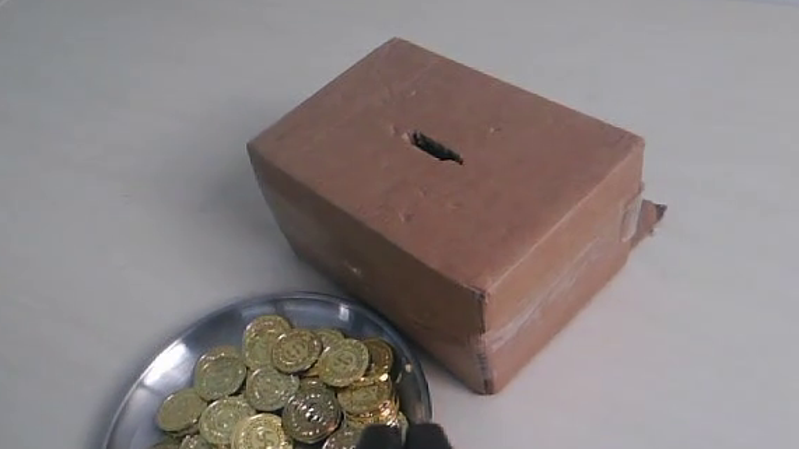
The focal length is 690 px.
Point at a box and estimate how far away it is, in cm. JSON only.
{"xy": [465, 203], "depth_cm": 35.8}
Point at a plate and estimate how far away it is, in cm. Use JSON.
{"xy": [167, 374], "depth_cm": 45.4}
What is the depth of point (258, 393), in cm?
42.8
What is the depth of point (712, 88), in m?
0.528
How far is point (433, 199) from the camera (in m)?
0.364
